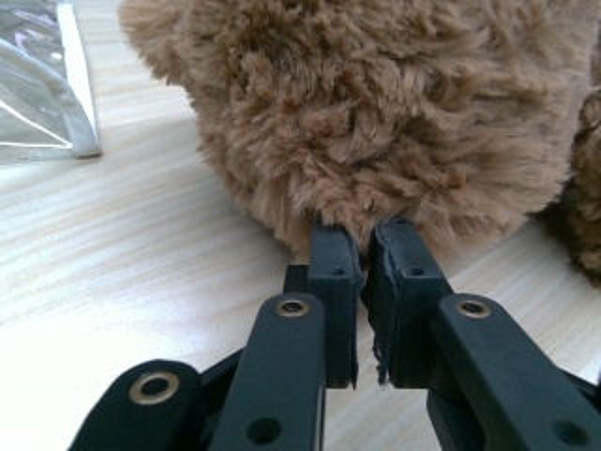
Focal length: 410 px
[request] Is the spot at pixel (556, 331) or the spot at pixel (290, 121) the nearer one? Reply in plain English.
[reply] Going with the spot at pixel (290, 121).
[request] Which one is less deep in the scene, the spot at pixel (128, 162) or the spot at pixel (280, 252)? Reply in plain English.
[reply] The spot at pixel (280, 252) is closer to the camera.
[request] Please tell me the depth of the spot at pixel (436, 288) as seen from the camera. No need to be exact. Reply in plain English.
[reply] I'd estimate 76 millimetres.
[request] Please determine how far apart the spot at pixel (556, 331) and the spot at pixel (128, 162) are. No need to be exact. Reply in plain English.
[reply] The distance is about 198 millimetres.
[request] Compare the spot at pixel (416, 280) with the spot at pixel (307, 177): which one is closer to the camera? Reply in plain English.
[reply] It looks like the spot at pixel (416, 280) is nearer.
[request] I'd like to know the distance between the spot at pixel (307, 177) and the spot at pixel (436, 288). No need to be exact. Reply in plain English.
[reply] Straight line: 42 millimetres.
[request] what is distance between the spot at pixel (280, 252) and the spot at pixel (290, 121)
No need to be exact. Reply in plain English.
[reply] Best guess: 74 millimetres.
